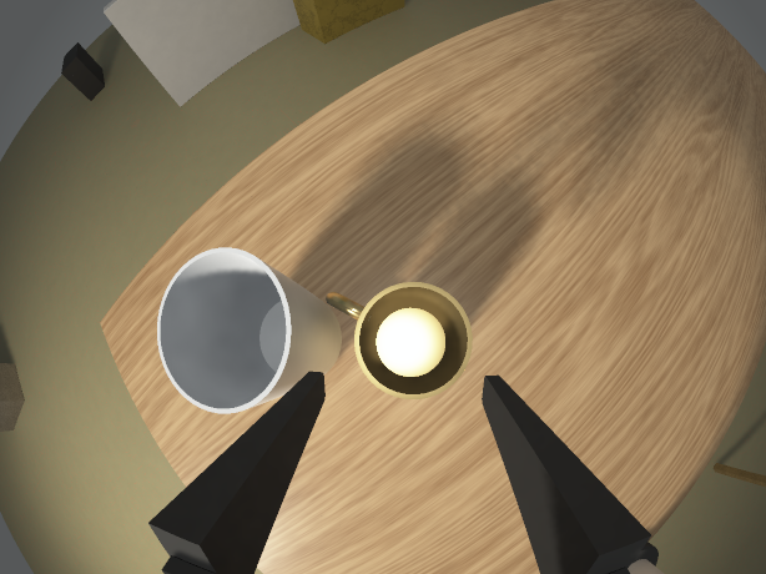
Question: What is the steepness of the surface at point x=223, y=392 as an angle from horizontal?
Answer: 90°

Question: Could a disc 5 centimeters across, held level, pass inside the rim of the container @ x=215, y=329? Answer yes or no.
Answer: yes

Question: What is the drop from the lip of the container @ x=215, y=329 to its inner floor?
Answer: 14 centimeters

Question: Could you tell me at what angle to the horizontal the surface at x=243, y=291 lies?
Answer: 89°

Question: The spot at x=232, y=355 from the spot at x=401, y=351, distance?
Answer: 15 centimeters

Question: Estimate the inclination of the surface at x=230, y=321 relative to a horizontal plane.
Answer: 89°

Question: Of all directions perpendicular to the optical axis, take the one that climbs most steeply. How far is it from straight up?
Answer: 79°

